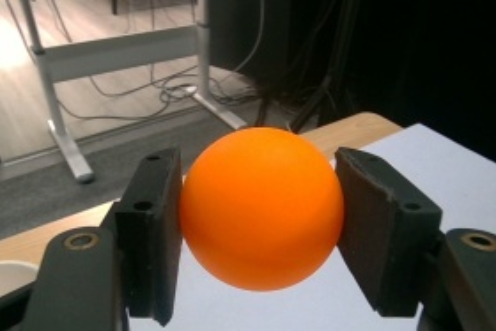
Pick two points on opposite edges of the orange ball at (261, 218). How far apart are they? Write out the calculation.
Real size: about 4.5 cm
Opposite edges: (261, 128), (261, 289)
Size in the image = 289 - 128 = 161 px
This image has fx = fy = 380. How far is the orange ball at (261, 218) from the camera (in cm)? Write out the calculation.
Distance from the camera = focal length * real size / size in the image = 380 * 4.5 / 161 = 10.6 cm
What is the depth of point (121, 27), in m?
3.02
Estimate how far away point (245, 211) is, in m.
0.10
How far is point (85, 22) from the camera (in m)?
3.07
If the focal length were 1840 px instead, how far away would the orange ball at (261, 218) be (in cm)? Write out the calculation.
Distance from the camera = focal length * real size / size in the image = 1840 * 4.5 / 161 = 51.4 cm
